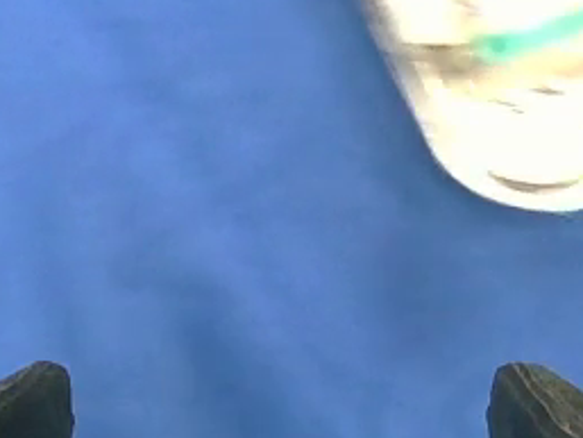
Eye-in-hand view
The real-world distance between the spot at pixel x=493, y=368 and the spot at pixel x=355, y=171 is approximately 79 millimeters.
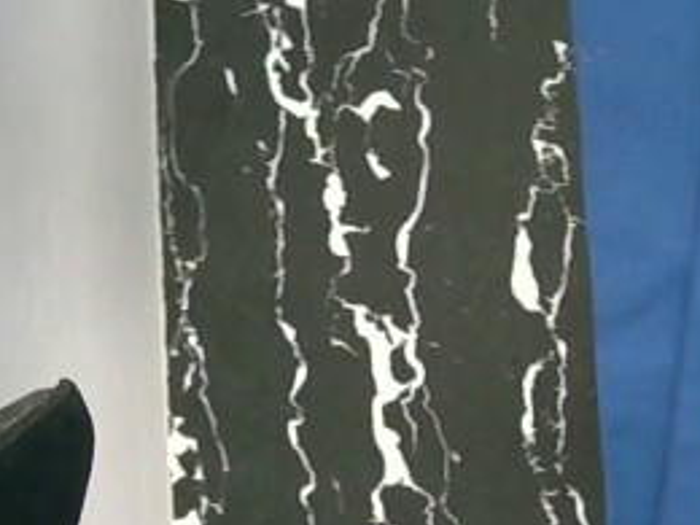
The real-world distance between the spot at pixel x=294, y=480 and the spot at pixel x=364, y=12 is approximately 166 millimeters.
